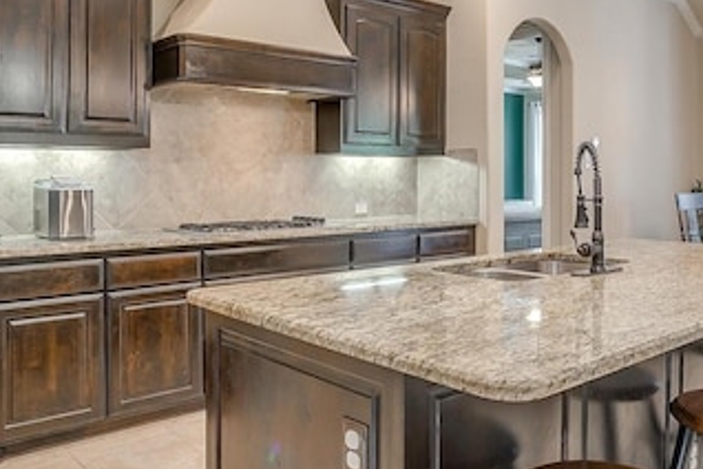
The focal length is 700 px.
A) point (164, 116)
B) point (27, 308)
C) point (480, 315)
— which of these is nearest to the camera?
point (480, 315)

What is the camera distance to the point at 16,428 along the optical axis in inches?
131

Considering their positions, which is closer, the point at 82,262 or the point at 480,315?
the point at 480,315

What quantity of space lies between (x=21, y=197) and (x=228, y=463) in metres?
2.41

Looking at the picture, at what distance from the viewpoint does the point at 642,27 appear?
619cm

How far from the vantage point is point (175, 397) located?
3.77 metres

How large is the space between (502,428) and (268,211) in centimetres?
323

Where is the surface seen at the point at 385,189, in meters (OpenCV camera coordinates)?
(0.27, -0.35, 5.32)

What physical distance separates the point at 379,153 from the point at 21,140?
2202 millimetres

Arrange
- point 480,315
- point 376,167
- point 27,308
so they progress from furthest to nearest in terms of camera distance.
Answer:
point 376,167, point 27,308, point 480,315

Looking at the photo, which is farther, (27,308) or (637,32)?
(637,32)

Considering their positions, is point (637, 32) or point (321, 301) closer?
point (321, 301)

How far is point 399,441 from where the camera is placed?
1458mm

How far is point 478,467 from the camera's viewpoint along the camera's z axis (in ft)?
5.28

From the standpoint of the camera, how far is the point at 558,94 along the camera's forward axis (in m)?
5.66

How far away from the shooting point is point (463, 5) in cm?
500

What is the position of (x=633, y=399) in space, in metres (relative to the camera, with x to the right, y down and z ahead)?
(0.82, 0.48, 2.02)

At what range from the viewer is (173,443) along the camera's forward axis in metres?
3.50

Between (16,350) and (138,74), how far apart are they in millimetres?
1489

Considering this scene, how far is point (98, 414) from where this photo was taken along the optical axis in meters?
3.53

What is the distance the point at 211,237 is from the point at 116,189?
0.71m

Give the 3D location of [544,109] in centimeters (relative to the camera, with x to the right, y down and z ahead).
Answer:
(166, -107, 578)

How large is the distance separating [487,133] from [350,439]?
3.62m
